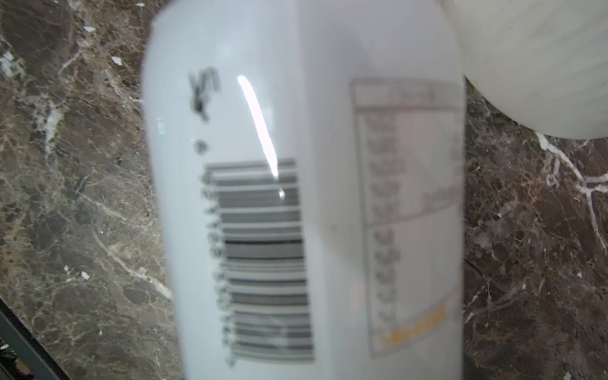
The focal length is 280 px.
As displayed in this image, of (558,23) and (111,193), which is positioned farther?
(111,193)

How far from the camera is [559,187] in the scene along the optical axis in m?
0.189

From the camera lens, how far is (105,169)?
0.623 ft

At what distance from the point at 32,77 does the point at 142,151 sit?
3.13 inches

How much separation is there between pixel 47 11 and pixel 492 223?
32.5 centimetres

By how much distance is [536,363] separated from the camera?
180 millimetres

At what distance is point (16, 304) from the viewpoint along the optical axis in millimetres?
184

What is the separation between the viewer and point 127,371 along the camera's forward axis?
181 mm

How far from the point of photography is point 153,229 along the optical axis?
18.8cm

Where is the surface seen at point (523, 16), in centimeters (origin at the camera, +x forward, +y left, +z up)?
(13.0, -11.1, 8.2)

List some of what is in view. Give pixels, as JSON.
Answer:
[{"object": "white bottle", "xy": [302, 190]}]

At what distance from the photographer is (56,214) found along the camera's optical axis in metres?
0.188

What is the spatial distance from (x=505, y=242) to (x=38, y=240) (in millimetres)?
304

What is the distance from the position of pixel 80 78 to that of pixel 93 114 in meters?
0.023

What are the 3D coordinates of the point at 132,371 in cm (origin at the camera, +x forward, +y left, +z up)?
(18.1, 10.3, -10.3)

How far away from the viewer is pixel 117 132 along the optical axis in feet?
0.628

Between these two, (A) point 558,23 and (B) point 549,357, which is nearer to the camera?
(A) point 558,23
